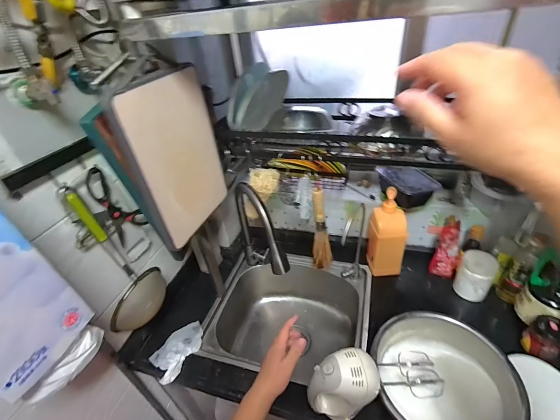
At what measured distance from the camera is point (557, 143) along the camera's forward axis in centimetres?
18.2

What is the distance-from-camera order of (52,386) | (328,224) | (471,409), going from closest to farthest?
(52,386) → (471,409) → (328,224)

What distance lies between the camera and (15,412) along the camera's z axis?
1.736 ft

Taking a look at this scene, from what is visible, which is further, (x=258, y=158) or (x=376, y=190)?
(x=376, y=190)

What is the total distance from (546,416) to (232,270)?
0.836 m

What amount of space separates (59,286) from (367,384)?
1.817 ft

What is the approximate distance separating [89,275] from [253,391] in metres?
0.436

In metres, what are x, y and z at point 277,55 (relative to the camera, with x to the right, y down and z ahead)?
(-0.007, -0.483, 0.898)

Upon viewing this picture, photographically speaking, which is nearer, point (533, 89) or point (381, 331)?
point (533, 89)

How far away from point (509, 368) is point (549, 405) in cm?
9.3

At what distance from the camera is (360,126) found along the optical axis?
667mm

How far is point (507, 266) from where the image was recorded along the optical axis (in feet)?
2.536

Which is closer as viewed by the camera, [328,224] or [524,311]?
[524,311]

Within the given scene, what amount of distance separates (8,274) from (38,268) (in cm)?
3.9

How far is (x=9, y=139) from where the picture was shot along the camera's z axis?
47.3 cm

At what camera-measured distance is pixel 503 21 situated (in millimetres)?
601

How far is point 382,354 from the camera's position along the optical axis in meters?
0.677

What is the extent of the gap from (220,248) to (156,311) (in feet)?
0.994

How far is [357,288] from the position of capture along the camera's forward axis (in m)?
0.894

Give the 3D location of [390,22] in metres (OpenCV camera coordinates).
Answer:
(0.281, -0.478, 0.733)

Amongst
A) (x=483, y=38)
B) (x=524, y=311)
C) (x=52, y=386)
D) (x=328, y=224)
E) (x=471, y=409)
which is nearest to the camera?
(x=52, y=386)

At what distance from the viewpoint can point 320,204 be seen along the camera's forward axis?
0.713 m

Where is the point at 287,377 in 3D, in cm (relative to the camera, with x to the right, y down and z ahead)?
(1.3, 28.4, 48.6)
